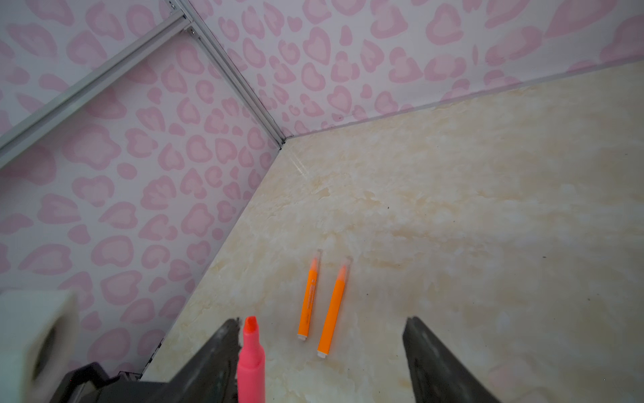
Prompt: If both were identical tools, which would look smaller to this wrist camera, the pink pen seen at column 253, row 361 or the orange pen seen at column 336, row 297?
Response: the orange pen

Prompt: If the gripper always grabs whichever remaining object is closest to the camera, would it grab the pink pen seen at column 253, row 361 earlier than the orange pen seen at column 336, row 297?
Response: yes

